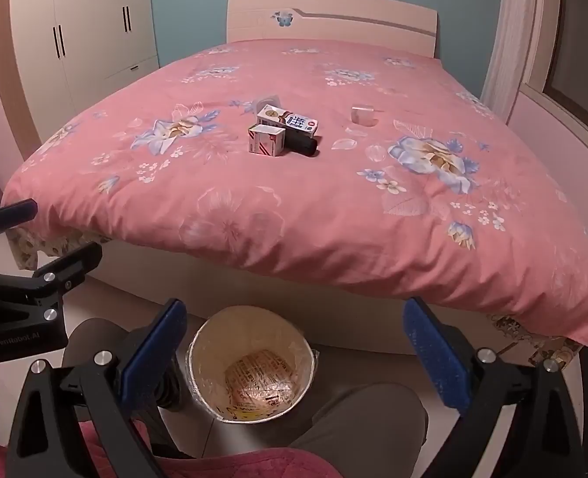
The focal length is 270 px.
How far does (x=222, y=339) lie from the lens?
0.60 meters

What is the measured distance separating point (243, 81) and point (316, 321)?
848 mm

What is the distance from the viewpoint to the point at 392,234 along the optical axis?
338 millimetres

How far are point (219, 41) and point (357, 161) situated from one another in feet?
7.85

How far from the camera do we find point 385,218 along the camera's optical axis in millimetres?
347

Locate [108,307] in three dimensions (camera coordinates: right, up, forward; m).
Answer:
(-0.698, -0.266, 0.817)

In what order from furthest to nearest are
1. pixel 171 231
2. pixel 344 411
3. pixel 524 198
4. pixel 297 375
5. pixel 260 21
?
pixel 260 21
pixel 297 375
pixel 524 198
pixel 171 231
pixel 344 411

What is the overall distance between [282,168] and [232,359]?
0.54m

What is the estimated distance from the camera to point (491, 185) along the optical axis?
45.1cm

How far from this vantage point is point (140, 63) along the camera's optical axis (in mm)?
1906

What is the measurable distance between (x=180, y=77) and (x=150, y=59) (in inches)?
69.96

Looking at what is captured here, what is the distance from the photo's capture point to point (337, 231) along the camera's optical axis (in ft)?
1.13

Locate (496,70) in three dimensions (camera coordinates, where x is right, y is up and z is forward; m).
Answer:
(1.613, 1.317, 1.346)

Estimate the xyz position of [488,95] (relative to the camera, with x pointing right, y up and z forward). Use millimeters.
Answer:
(1603, 1156, 1530)

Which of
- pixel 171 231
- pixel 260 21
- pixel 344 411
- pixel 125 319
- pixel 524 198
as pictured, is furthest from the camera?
pixel 260 21

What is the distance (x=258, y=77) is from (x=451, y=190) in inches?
32.71

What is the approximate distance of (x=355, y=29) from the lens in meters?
1.64

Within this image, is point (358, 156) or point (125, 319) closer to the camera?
point (358, 156)

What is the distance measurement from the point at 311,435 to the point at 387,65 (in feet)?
5.36

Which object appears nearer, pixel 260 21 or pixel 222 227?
pixel 222 227

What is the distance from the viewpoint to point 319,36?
1.75 metres

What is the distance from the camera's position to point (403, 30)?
1543mm
